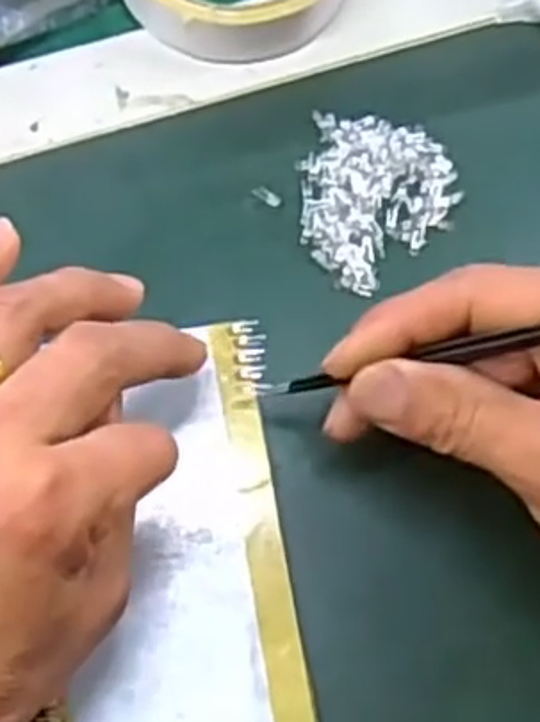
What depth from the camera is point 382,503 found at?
1.166 feet

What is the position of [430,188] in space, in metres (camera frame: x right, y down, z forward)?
(0.058, -0.063, 0.400)

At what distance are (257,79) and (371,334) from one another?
5.67 inches

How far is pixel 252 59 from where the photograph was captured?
41.2cm

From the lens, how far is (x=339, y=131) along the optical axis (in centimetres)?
40.5

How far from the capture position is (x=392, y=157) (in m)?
0.40

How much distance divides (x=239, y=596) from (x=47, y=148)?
0.18m

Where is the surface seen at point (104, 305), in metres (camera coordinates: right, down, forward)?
(-0.050, -0.017, 0.315)

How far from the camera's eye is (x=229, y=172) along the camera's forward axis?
39.4 cm

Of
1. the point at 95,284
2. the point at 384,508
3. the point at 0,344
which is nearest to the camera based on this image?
the point at 0,344

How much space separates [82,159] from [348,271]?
0.351 ft

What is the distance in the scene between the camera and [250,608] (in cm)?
32.9

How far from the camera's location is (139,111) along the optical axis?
40.2 centimetres

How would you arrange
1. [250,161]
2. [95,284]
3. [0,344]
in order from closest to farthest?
[0,344] → [95,284] → [250,161]

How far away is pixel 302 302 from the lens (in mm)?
376

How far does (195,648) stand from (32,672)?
0.07 m

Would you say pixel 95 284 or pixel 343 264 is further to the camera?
pixel 343 264

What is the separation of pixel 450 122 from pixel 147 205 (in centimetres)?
12.1

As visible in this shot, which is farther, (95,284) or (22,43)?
(22,43)

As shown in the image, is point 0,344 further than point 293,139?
No

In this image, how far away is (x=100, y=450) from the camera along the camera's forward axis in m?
0.26

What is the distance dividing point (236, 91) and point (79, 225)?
0.09m

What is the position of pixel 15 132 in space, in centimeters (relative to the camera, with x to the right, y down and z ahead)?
(-9.6, -8.5, 39.2)
